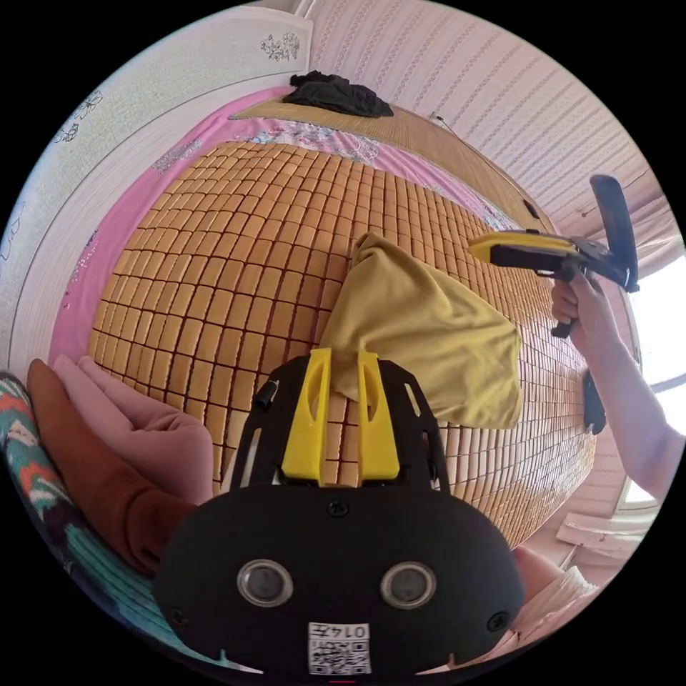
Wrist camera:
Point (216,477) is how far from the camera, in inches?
around 7 inches
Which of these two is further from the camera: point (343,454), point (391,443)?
point (343,454)
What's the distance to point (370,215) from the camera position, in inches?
around 13 inches
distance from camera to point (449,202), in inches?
around 16 inches
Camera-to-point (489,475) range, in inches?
around 11 inches
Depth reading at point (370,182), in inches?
around 14 inches
